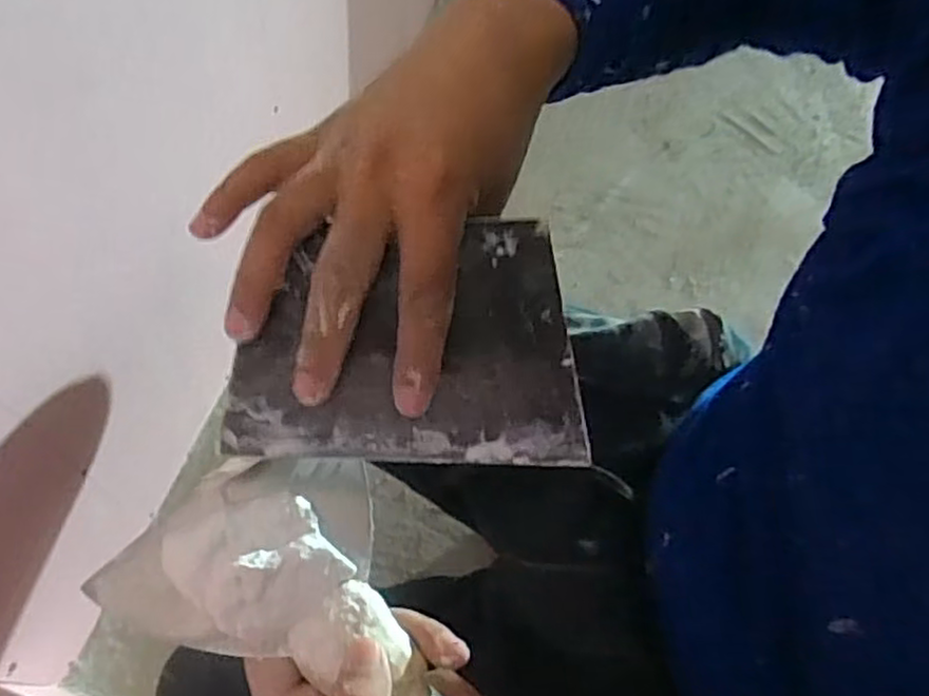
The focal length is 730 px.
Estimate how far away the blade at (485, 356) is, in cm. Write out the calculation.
Endpoints: (227, 384), (579, 384)
Real size ≈ 14.2 cm
Apparent size = 579 - 227 = 352 px
Distance = focal length * real size / apparent size = 730 * 14.2 / 352 = 29.4 cm
